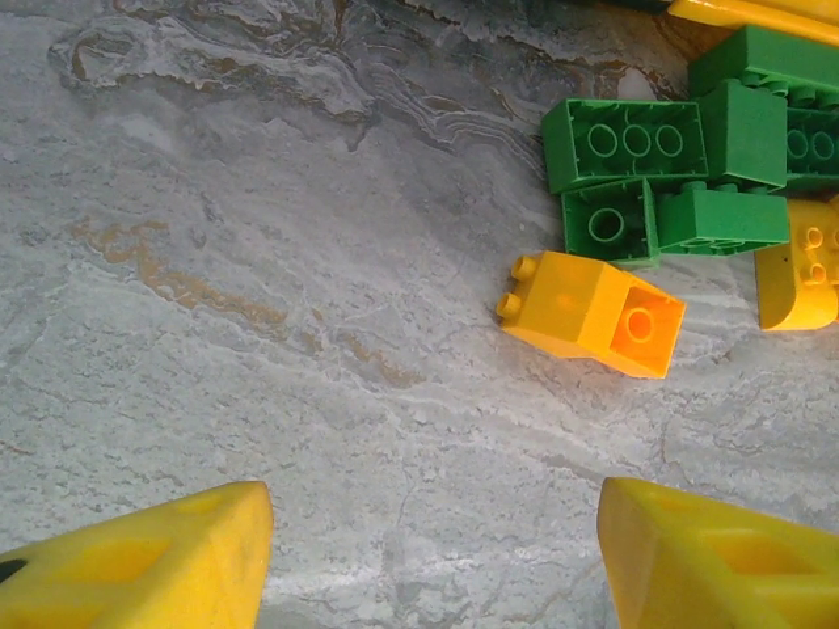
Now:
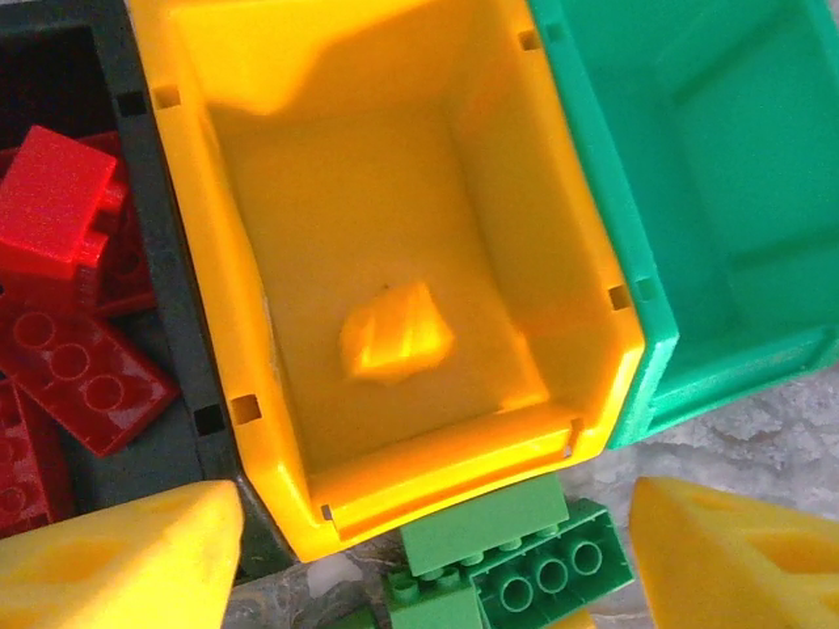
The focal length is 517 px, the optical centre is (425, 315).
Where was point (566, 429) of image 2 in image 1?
out of view
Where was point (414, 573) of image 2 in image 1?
[751, 66]
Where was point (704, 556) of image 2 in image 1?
on the gripper
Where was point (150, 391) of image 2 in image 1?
out of view
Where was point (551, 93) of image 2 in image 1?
out of view
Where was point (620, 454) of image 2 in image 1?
out of view
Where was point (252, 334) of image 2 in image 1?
out of view
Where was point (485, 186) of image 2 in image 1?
out of view
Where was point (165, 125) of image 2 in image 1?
out of view
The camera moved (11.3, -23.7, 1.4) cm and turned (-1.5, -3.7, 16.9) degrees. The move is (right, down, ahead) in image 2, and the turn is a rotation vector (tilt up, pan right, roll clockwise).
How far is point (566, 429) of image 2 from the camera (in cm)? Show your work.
Match in image 1: out of view, so can't triangulate
Depth ≈ 18.5 cm
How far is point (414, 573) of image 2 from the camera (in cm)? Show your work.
Match in image 1: (751, 66)
Lens distortion: small
With the camera's turn undone = (751, 66) rotated by (1.5, 3.7, -16.9) degrees = (710, -55)
Shift in y = -55 − 573 = -628 px
Pixels from centre = -55 − 315 = -370 px
Depth = (focal length × move down − pixels from centre × move ahead) ÷ shift = (517 × (-23.7) − (-370) × 1.4) ÷ (-628) = (-12252.9 − (-518)) ÷ (-628) = -11734.9 ÷ (-628) = 18.7 cm
